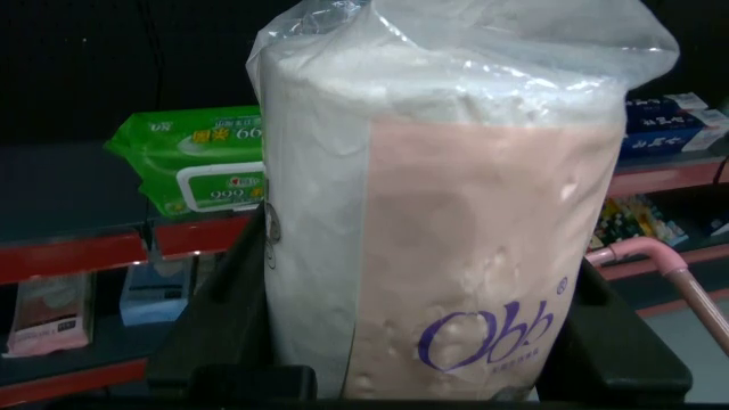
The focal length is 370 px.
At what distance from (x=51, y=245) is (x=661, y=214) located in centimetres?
130.9

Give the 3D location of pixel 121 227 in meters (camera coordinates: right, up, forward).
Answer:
(-0.253, -0.021, 0.389)

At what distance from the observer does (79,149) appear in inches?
17.33

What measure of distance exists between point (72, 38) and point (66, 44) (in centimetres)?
1.4

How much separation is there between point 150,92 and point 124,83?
0.039 meters

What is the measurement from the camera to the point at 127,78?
1.707ft

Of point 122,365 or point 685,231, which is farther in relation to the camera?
point 685,231

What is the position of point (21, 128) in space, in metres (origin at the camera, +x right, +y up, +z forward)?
(-0.413, 0.096, 0.449)

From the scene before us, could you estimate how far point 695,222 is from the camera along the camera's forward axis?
1026 mm

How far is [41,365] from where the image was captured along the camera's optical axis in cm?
65.0

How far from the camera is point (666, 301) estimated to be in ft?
3.649

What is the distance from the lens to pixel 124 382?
69.0 centimetres

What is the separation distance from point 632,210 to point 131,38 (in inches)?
47.25

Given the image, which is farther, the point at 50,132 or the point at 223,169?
the point at 50,132

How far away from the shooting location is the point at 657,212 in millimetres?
1030

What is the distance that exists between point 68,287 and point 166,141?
577 millimetres

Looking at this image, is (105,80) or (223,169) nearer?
(223,169)

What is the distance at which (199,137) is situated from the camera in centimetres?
33.6

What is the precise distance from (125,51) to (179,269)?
1.333ft

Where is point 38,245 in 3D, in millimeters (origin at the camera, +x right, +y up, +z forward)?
(-326, -38, 373)

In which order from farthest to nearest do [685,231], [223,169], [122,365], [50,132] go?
1. [685,231]
2. [122,365]
3. [50,132]
4. [223,169]

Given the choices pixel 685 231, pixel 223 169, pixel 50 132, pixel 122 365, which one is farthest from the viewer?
pixel 685 231

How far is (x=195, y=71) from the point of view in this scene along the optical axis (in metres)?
0.549
